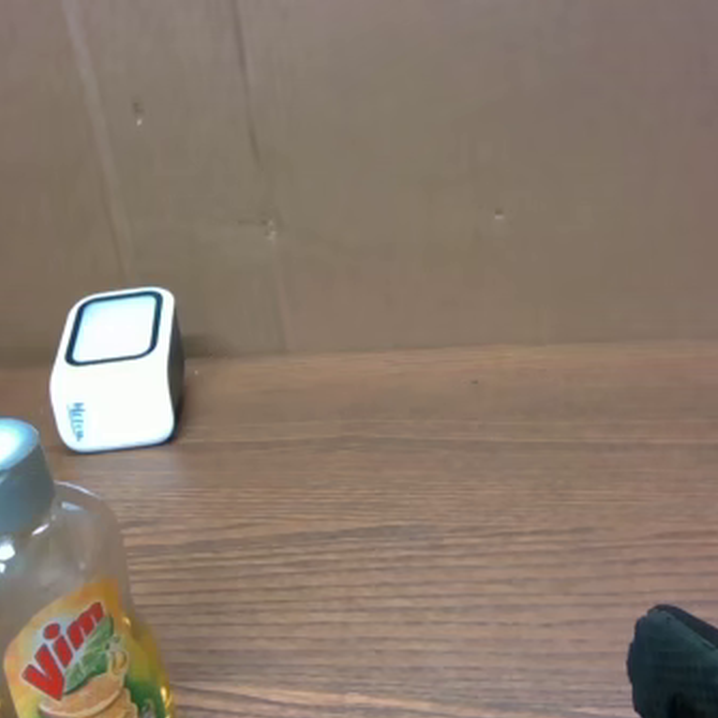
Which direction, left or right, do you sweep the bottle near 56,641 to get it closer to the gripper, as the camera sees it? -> right
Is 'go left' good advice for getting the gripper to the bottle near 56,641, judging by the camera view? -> yes
